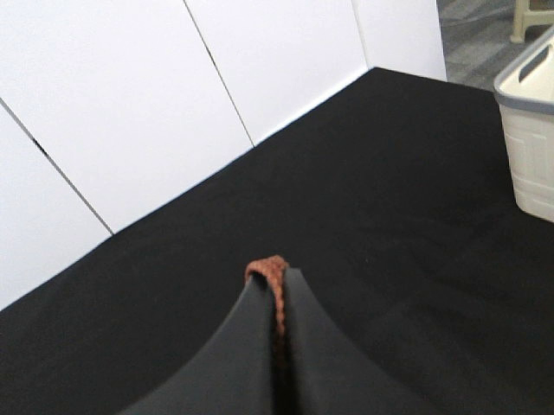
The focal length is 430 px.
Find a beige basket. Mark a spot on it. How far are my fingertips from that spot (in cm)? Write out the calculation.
Where the fingertips would meet: at (274, 300), depth: about 12.1 cm
Beige basket: at (528, 130), depth: about 55.2 cm
Ahead = object depth - fingertip depth = 55.2 - 12.1 = 43.1 cm
Right of the fingertips: about 32.4 cm
Down from the fingertips: about -10.7 cm
Distance = sqrt(ahead^2 + right^2 + down^2) = sqrt(43.1^2 + 32.4^2 + (-10.7)^2) = 55.0 cm
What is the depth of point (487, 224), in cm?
64.7
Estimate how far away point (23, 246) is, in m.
0.90
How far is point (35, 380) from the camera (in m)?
0.74
